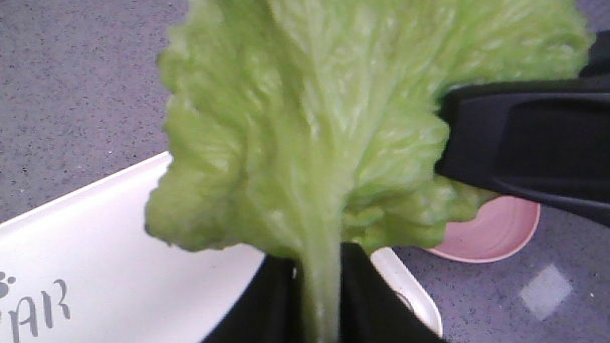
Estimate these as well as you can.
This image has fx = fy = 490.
1. depth from camera for the leaf
(in cm)
10.6 centimetres.
2. If I wanted my jaws lined up with the leaf, how far would I slide sideways? (in cm)
Right 0.7 centimetres.
3. How far forward is the tray, measured from the fingertips along where the gripper points? (in cm)
17.8 centimetres.
4. wrist view, fingers at the leaf, up or down?
Up.
5. For alignment with the tray, what lateral step should the arm take? (in cm)
Left 13.5 centimetres.
6. Which way, up or down in its own camera frame, should the end effector shift to point directly at the tray?
Down.
